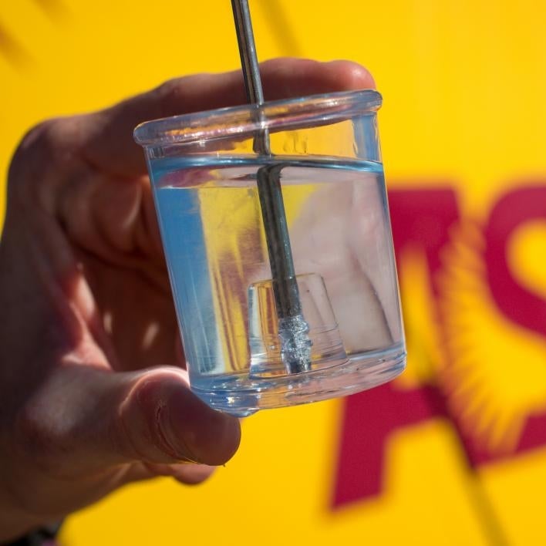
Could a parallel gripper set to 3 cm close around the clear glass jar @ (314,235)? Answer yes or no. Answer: no
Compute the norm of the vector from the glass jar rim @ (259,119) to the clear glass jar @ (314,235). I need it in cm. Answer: Close to 3.2 cm.
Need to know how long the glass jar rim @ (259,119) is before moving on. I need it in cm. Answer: It's about 5.8 cm long.
